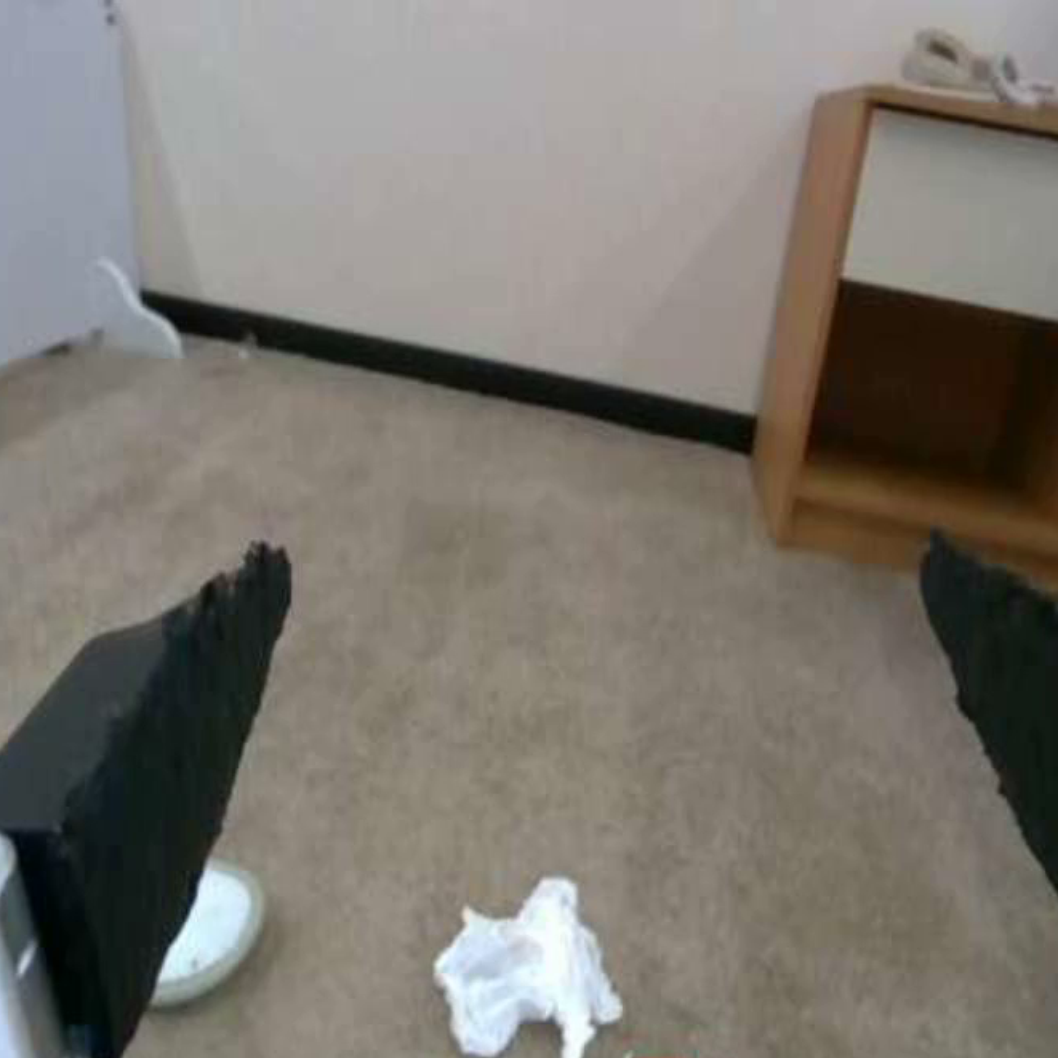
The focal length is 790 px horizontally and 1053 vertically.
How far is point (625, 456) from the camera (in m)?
1.25
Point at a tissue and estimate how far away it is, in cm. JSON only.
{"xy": [525, 978], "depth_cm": 47.7}
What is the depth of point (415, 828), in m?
0.59
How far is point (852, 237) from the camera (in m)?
0.94
